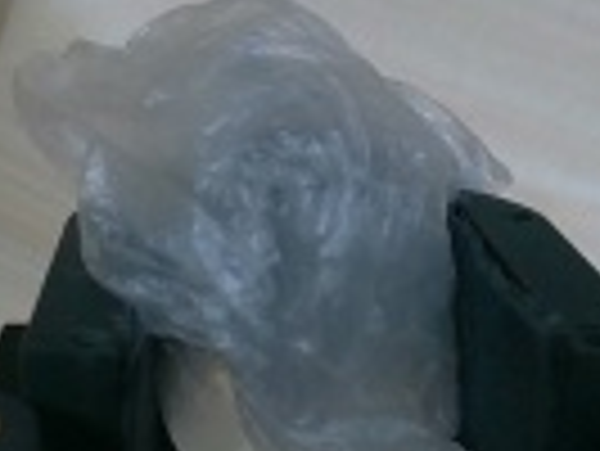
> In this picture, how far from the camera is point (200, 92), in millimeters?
103
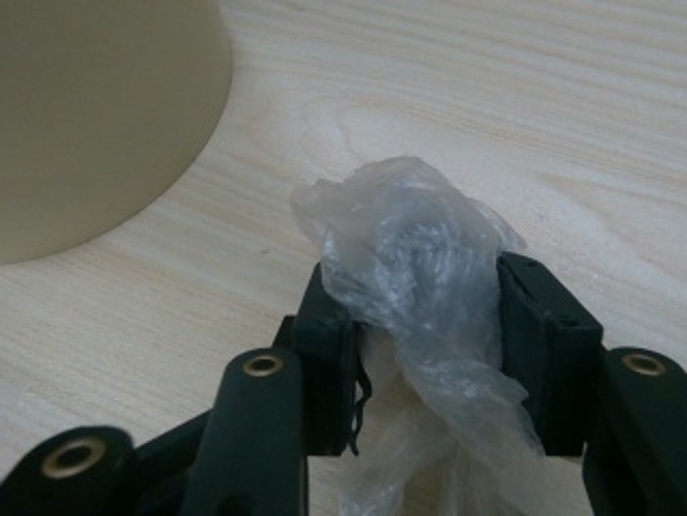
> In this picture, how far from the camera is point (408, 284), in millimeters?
90
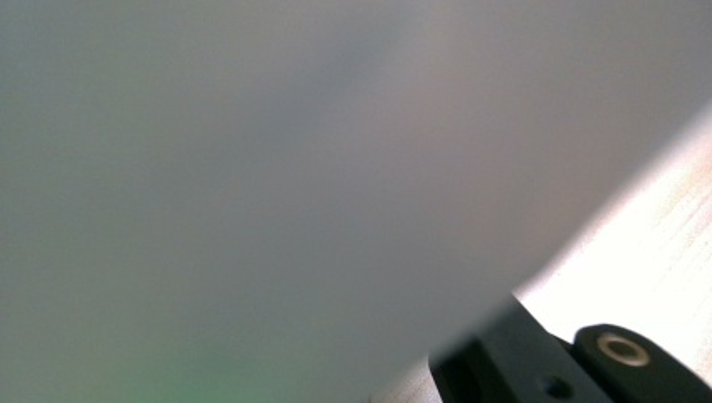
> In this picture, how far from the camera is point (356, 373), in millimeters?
87
